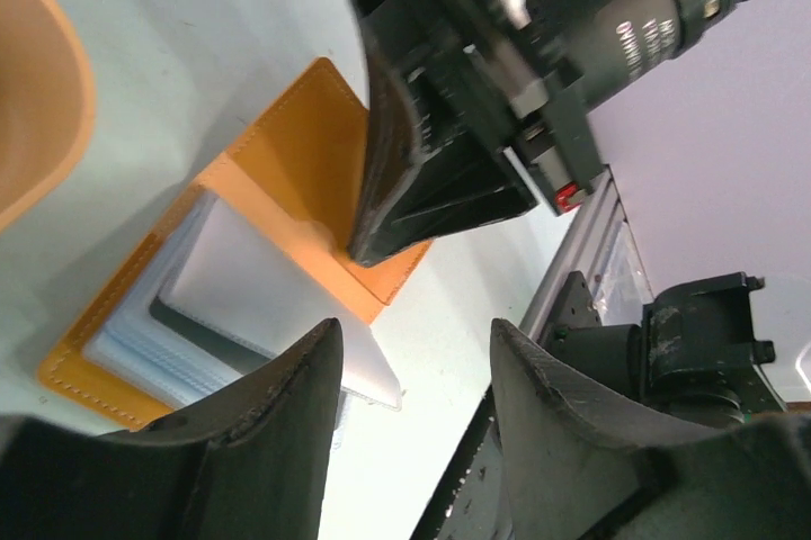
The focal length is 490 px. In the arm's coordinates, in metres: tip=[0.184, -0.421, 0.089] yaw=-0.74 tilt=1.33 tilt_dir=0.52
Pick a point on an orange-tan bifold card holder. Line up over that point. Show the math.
Orange-tan bifold card holder: at (240, 270)
Where the gripper would land: (265, 351)
Error right in the image ≈ -0.029 m
Error up in the image ≈ 0.023 m
Image right, in the arm's axes = (cos(yaw), sin(yaw)) = (cos(-0.74), sin(-0.74)) = (0.738, -0.674)
Image up, in the arm's axes = (-sin(yaw), cos(yaw)) = (0.674, 0.738)
Move = error right * image right + error up * image up = -0.029 * (0.738, -0.674) + 0.023 * (0.674, 0.738) = (-0.006, 0.037) m
Goal = tip + move = (0.184, -0.421) + (-0.006, 0.037) = (0.178, -0.384) m
Distance to move = sqrt((-0.006)^2 + 0.037^2) = 0.037 m
Already lined up (within 0.02 m)? 0.037 >= 0.02, so no
